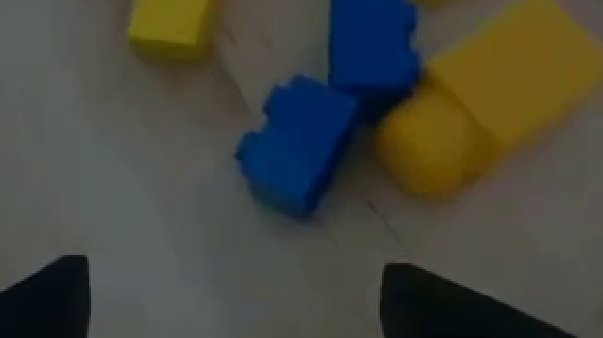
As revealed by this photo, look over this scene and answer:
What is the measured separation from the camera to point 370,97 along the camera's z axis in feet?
0.608

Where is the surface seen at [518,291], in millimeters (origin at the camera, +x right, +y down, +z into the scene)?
(60, 35, 196)

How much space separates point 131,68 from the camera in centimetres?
21.9

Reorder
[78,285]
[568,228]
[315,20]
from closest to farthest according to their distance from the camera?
[78,285] < [568,228] < [315,20]

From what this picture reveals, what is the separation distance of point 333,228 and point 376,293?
23 mm

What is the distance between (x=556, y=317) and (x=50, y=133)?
0.167m

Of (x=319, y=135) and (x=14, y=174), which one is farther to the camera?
(x=14, y=174)

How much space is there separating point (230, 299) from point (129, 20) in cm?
10.5

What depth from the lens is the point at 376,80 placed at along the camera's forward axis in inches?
7.15

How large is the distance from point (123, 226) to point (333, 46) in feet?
0.284

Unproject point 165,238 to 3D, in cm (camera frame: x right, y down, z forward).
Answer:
(-4.4, 2.2, 20.2)

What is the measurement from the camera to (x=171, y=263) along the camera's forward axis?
199 mm

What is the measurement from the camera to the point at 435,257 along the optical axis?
0.199m

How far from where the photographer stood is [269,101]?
181mm

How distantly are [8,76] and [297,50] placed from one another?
0.104 m

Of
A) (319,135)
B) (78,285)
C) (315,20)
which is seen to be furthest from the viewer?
(315,20)

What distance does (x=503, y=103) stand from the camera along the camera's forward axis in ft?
0.588

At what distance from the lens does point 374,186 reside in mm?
205

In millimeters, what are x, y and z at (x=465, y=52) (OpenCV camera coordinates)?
(43, -31, 183)

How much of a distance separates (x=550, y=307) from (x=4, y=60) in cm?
19.5

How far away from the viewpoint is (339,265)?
19.8cm

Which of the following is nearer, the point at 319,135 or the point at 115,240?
the point at 319,135
